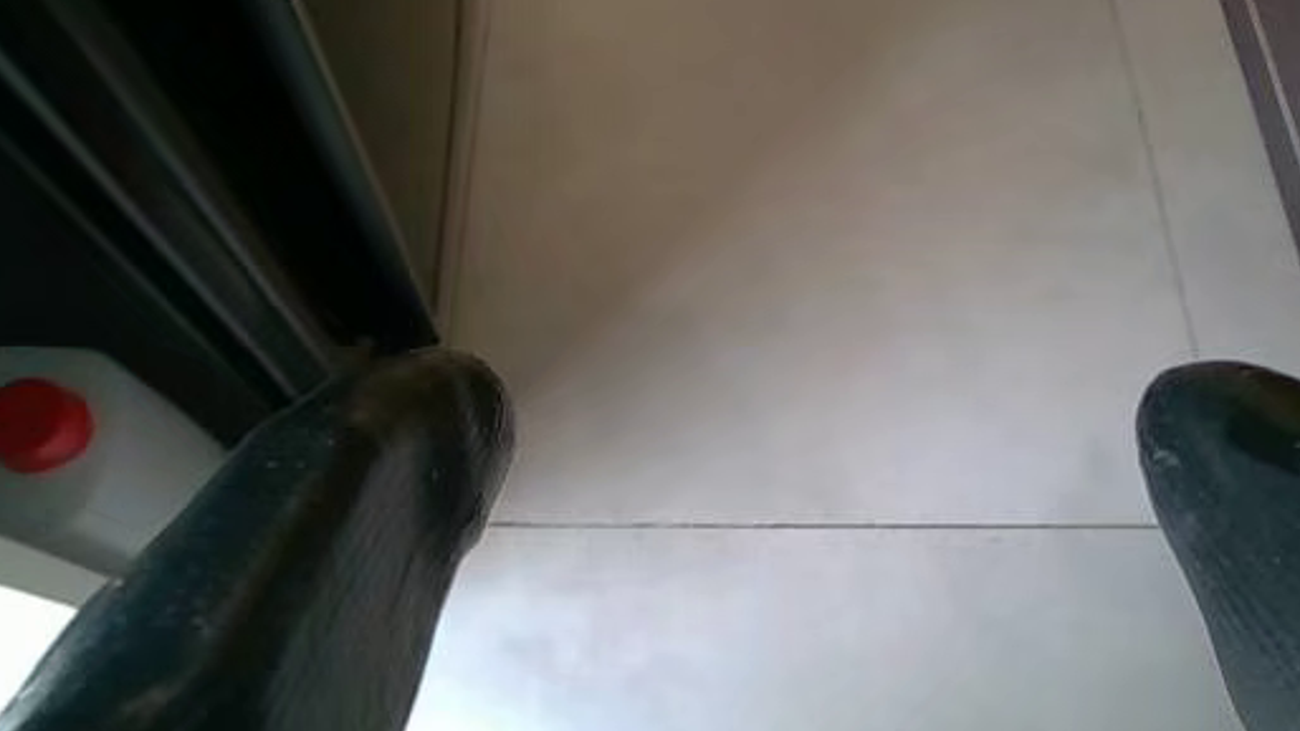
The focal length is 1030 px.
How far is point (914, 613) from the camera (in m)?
0.729
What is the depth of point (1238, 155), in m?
0.913
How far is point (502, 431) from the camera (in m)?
0.106
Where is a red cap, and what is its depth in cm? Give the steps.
Location: (39, 431)
Edge pixels: (10, 469), (55, 379)
Apparent size = √((55 − 10)² + (469 − 379)²) = 101 px
Real size ≈ 4.5 cm
Distance from the camera = focal length × real size / apparent size = 1030 × 4.5 / 101 = 45.9 cm
